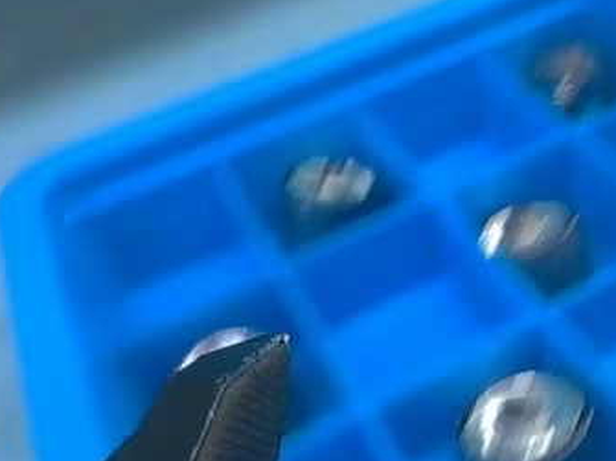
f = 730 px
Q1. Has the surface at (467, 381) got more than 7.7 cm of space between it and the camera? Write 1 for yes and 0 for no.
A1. 1

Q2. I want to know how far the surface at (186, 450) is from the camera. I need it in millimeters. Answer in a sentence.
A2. From the lens, the surface at (186, 450) is about 71 mm away.

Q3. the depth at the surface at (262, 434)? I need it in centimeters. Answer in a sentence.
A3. In camera coordinates, the surface at (262, 434) has a depth of 9 cm.

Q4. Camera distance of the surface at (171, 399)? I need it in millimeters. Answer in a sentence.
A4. In camera coordinates, the surface at (171, 399) has a depth of 81 mm.

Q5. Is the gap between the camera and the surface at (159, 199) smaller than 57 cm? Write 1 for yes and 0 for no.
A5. 1

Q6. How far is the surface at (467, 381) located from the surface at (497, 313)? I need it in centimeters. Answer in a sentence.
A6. The actual distance between the surface at (467, 381) and the surface at (497, 313) is close to 3 cm.

